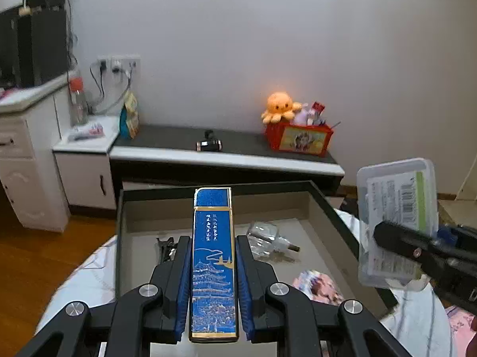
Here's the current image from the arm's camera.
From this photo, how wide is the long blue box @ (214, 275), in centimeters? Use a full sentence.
The long blue box @ (214, 275) measures 1.9 centimeters across.

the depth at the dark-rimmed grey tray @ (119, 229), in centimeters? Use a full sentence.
In camera coordinates, the dark-rimmed grey tray @ (119, 229) has a depth of 24.9 centimeters.

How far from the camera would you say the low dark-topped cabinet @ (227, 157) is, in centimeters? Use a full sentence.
The camera sees the low dark-topped cabinet @ (227, 157) at a depth of 112.7 centimeters.

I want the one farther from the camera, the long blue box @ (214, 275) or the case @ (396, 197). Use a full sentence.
Of the long blue box @ (214, 275) and the case @ (396, 197), the one sitting further away is the case.

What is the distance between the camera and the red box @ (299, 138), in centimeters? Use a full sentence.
The camera sees the red box @ (299, 138) at a depth of 119.8 centimeters.

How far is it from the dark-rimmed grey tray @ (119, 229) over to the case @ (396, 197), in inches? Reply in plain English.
Straight-line distance, the dark-rimmed grey tray @ (119, 229) to the case @ (396, 197): 10.1 inches.

